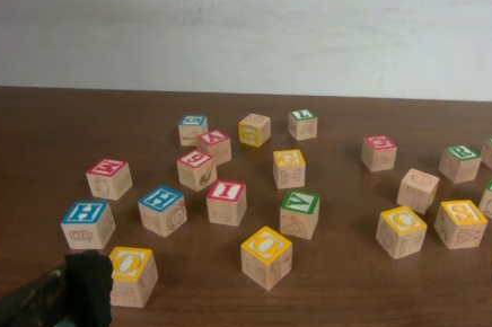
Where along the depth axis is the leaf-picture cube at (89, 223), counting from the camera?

about 30.8 centimeters

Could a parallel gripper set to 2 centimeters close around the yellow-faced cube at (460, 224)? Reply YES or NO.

NO

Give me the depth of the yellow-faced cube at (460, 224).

about 32.0 centimeters

